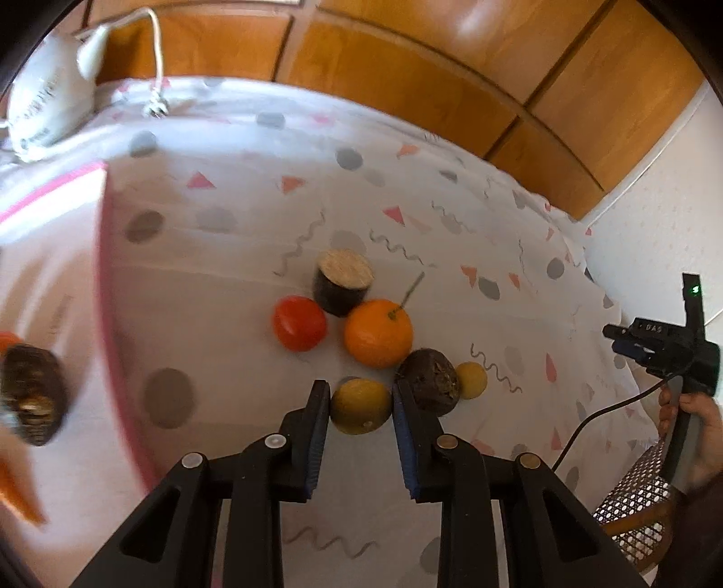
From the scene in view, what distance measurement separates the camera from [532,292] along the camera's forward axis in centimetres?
29.7

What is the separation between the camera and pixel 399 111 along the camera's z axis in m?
0.340

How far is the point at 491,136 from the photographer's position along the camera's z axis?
14.57 inches

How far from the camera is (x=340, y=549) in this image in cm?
10.4

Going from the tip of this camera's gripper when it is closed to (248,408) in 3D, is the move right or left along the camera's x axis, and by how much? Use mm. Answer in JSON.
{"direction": "left", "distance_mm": 55}

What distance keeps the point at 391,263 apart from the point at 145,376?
0.189 m

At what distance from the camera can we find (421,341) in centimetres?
19.2

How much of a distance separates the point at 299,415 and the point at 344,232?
0.163 m

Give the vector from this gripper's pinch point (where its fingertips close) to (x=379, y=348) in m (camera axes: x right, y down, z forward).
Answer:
(0.011, -0.017, 0.015)

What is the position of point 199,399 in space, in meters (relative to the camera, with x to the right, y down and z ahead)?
(-0.079, 0.041, 0.117)

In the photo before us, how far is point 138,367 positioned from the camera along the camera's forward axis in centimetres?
10.8

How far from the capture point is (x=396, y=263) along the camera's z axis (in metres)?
0.222

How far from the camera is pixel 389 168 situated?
0.284 m

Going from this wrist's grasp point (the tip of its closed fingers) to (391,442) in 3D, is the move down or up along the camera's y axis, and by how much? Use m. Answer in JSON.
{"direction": "down", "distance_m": 0.037}

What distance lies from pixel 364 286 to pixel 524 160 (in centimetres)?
48.7

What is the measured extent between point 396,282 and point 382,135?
0.187 meters

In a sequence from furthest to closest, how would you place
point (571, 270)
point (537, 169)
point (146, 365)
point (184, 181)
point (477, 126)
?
point (537, 169), point (477, 126), point (571, 270), point (184, 181), point (146, 365)

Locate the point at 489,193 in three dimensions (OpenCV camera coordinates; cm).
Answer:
(18.2, -17.0, 33.2)

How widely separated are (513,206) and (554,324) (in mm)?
184

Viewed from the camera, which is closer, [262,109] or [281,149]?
[281,149]

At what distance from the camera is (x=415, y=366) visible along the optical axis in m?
0.155

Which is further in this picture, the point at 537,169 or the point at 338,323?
the point at 537,169

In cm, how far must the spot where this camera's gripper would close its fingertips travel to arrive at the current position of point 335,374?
2.8

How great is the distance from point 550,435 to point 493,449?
0.091m

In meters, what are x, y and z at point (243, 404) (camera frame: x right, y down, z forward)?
(-0.058, 0.044, 0.126)

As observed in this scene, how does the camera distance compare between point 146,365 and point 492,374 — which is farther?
point 492,374

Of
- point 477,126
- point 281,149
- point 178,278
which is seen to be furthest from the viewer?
point 477,126
